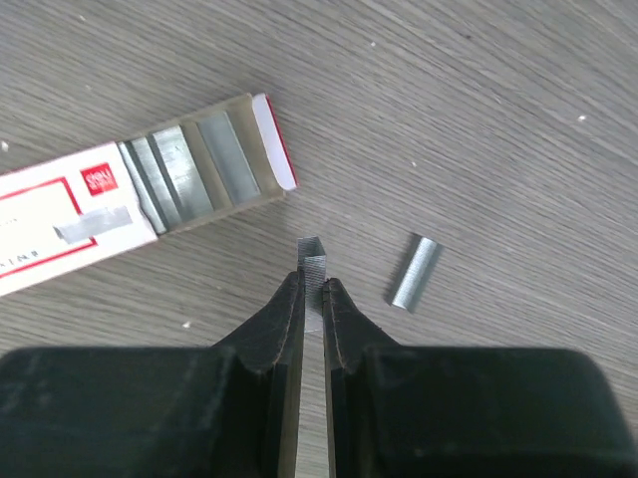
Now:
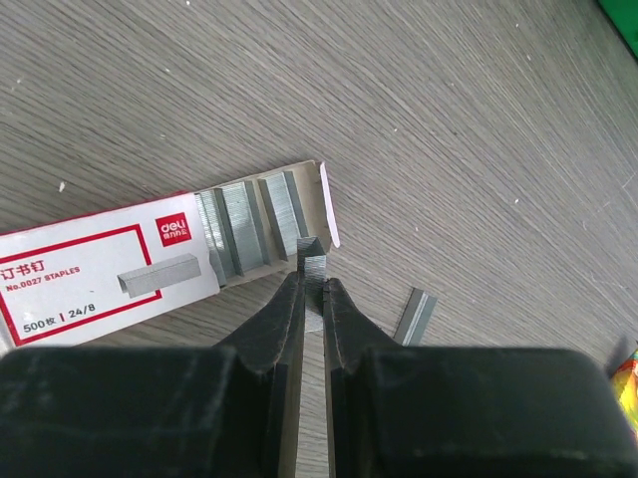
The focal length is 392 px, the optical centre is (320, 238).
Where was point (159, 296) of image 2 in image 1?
[94, 243]
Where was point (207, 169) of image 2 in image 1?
[139, 116]
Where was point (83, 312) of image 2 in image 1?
[28, 257]
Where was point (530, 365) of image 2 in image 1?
on the gripper
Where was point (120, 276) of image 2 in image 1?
[55, 225]
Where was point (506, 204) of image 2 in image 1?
[563, 124]
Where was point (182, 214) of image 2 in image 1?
[106, 164]
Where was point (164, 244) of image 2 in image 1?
[92, 194]
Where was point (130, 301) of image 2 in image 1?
[68, 247]
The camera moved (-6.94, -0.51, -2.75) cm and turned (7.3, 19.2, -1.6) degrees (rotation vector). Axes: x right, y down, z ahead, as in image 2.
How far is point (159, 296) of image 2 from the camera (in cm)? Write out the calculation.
In image 1: (94, 243)
Lens distortion: small
Without the rotation = (94, 243) rotated by (-7.3, -19.2, 1.6) degrees = (-139, 293)
Disparity in x = -139 - 159 = -298 px
Pixels from centre = -139 - 320 = -459 px
Depth = (focal length * move right - pixels from centre * move ahead) / disparity = (392 * (-6.94) - (-459) * (-2.75)) / (-298) = (-2720.48 - 1262.25) / (-298) = -3982.73 / (-298) = 13.4 cm
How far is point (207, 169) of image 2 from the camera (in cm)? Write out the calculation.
In image 1: (139, 116)
Lens distortion: small
Without the rotation = (139, 116) rotated by (-7.3, -19.2, 1.6) degrees = (-42, 138)
Disparity in x = -42 - 207 = -249 px
Pixels from centre = -42 - 320 = -362 px
Depth = (focal length * move right - pixels from centre * move ahead) / disparity = (392 * (-6.94) - (-362) * (-2.75)) / (-249) = (-2720.48 - 995.5) / (-249) = -3715.98 / (-249) = 14.9 cm
